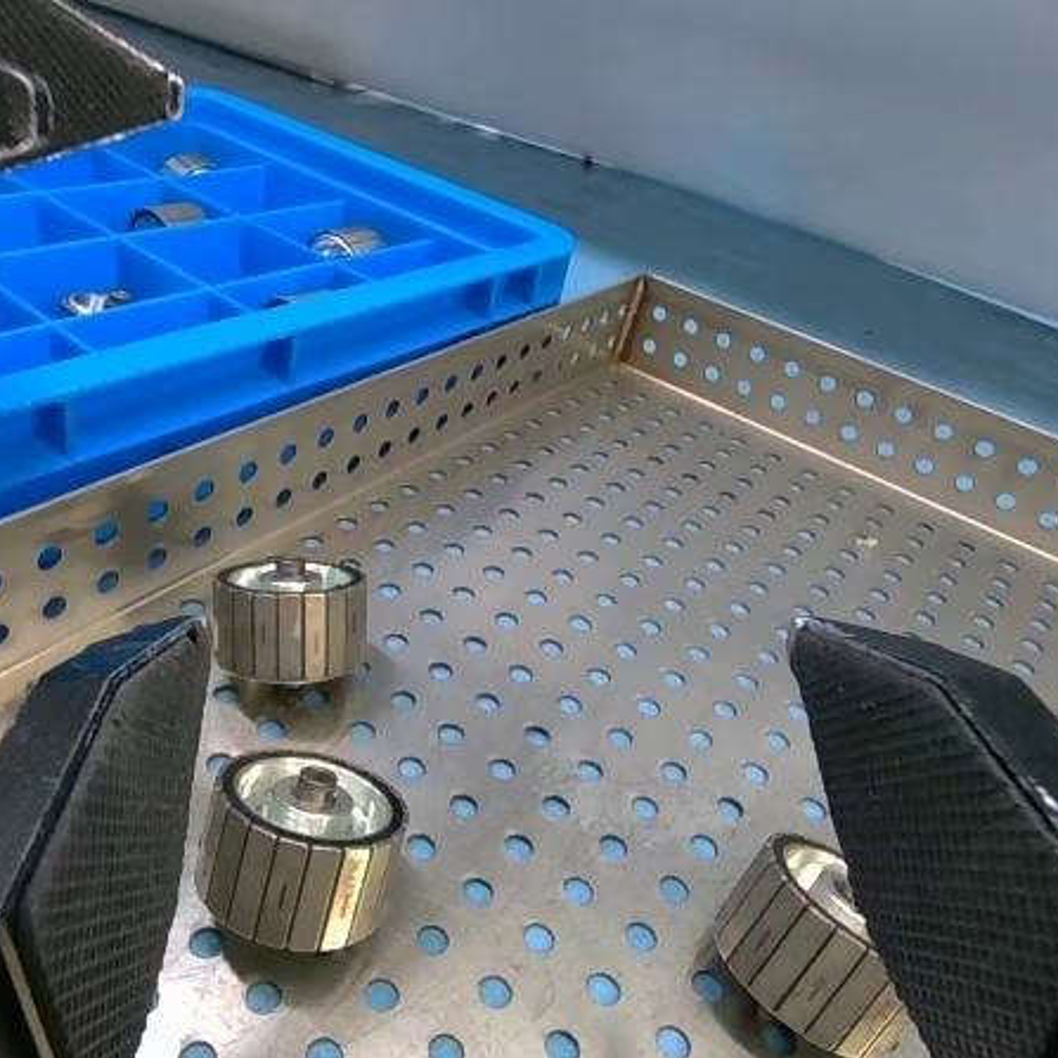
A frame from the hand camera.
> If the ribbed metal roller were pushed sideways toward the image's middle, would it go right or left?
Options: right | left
right
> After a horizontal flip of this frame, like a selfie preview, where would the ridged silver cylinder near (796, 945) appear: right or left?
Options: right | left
left
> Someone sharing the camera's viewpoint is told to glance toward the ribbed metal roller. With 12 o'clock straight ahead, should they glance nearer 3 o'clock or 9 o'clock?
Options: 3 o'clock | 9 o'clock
9 o'clock
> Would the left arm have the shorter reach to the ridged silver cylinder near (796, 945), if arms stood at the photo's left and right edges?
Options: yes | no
no
